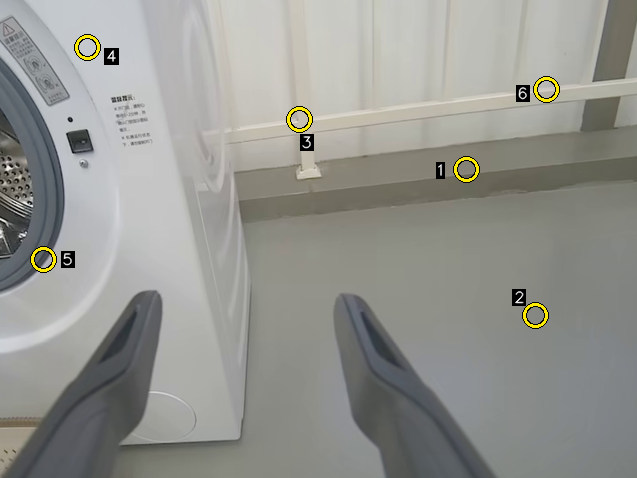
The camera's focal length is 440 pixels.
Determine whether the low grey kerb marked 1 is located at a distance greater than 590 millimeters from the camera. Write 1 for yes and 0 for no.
1

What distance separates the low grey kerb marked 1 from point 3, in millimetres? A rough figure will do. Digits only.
472

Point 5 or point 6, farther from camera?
point 6

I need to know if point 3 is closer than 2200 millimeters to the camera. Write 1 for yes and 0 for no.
1

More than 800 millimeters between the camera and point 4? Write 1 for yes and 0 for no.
0

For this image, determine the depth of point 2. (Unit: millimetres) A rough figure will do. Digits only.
827

